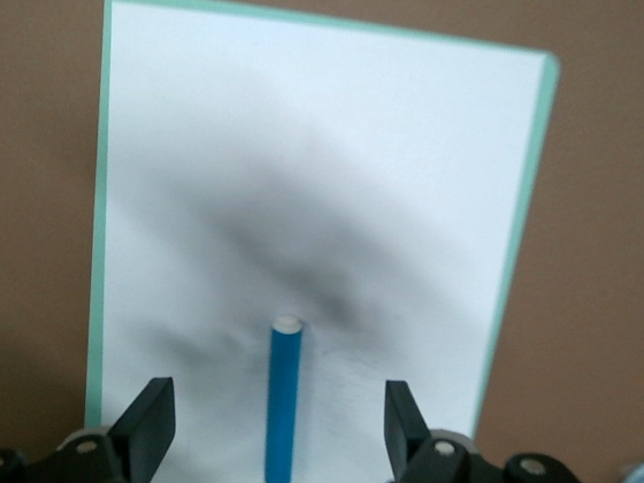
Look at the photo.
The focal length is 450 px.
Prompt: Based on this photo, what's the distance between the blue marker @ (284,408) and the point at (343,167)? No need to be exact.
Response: 132 mm.

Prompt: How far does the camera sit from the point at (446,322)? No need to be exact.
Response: 243 mm.

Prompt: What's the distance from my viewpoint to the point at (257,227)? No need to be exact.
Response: 229 mm.

